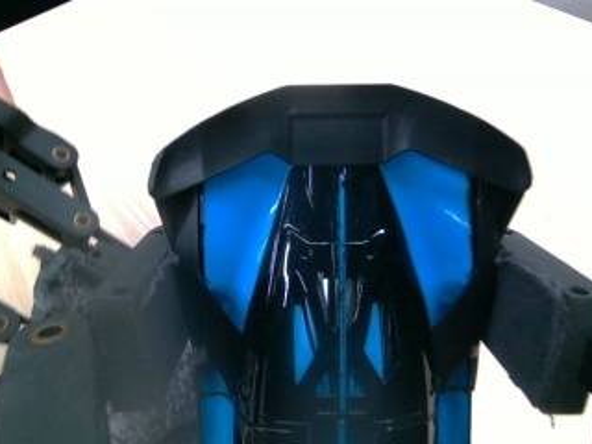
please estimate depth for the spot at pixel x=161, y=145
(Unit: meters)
0.296 m
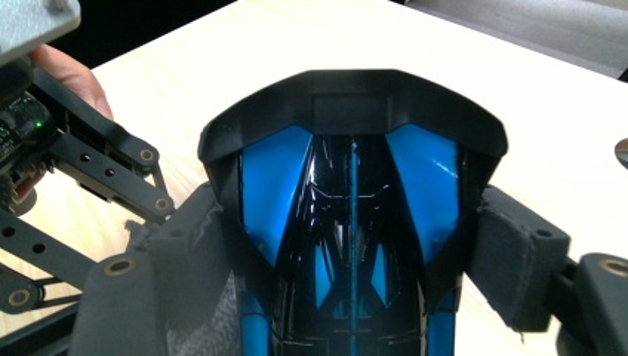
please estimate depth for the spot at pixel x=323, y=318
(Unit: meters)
0.078 m
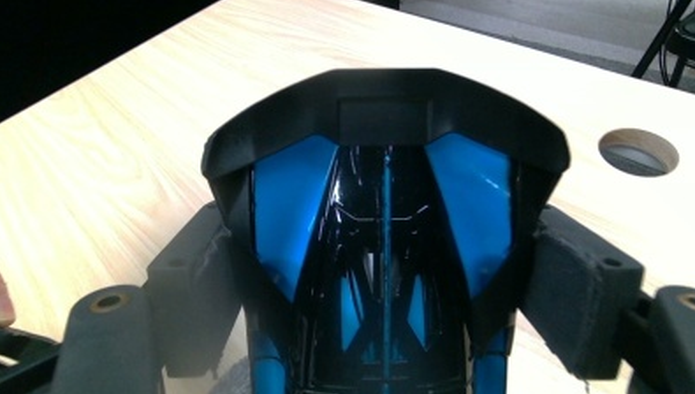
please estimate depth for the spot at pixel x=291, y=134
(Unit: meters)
0.070 m
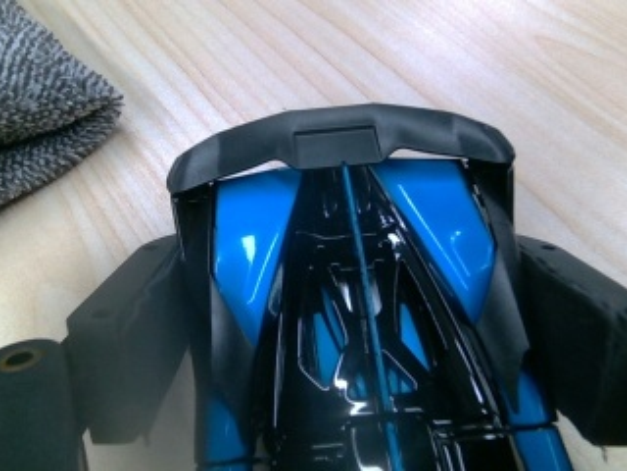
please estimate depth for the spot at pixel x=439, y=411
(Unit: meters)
0.065 m
